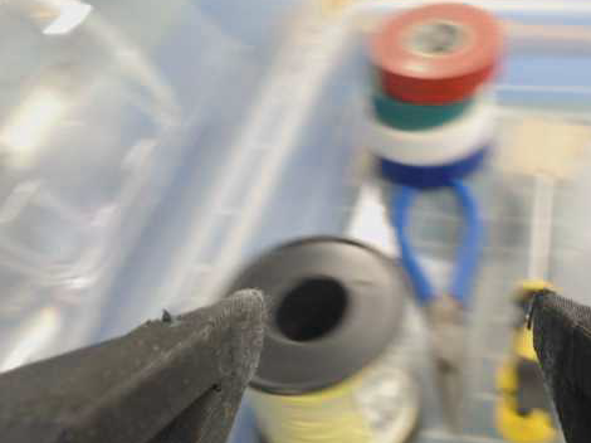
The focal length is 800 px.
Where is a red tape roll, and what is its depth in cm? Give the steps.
Position in the image: (434, 50)
Edge pixels: (371, 53), (499, 53)
Apparent size = 499 − 371 = 128 px
Physical size ≈ 7.0 cm
Depth = focal length × physical size ÷ apparent size = 800 × 7.0 ÷ 128 = 43.8 cm
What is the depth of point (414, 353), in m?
0.41
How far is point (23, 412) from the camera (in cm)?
9.5
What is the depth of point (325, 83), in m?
0.47
